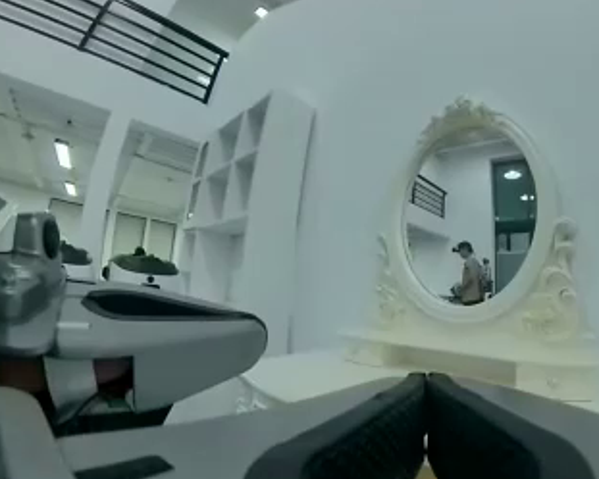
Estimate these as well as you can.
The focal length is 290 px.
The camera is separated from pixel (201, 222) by one hundred eighty-seven centimetres.
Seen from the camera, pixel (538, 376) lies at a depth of forty-two centimetres.
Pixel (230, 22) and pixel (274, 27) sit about one hundred seventy-five centimetres from each other.
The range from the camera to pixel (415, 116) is ninety-six centimetres.
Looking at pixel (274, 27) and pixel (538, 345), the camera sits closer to pixel (538, 345).
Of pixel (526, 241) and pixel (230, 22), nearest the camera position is pixel (526, 241).
